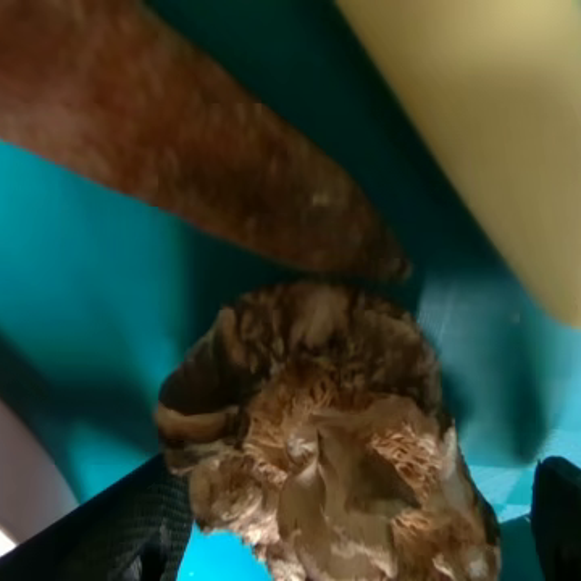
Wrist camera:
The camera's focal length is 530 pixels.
[request] How far is the brown stick seen at <71, 75> from my fingertips in mm? Tell me briefly.
[reply] The gap is 78 millimetres.
